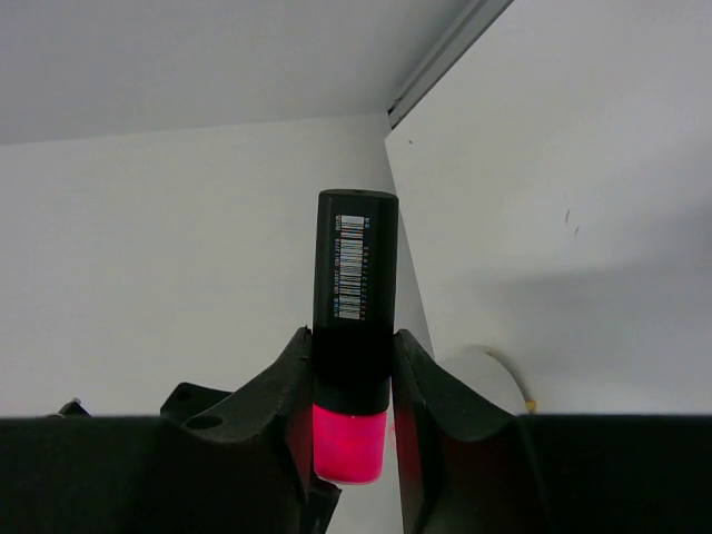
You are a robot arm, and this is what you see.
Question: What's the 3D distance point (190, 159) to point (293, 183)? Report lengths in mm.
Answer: about 173mm

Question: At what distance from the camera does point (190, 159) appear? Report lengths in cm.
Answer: about 72.4cm

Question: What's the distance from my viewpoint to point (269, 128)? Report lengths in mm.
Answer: about 771mm

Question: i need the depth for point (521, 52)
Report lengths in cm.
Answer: about 42.4cm

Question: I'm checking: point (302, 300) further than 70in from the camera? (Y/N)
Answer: N

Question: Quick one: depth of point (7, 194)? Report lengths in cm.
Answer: about 63.6cm

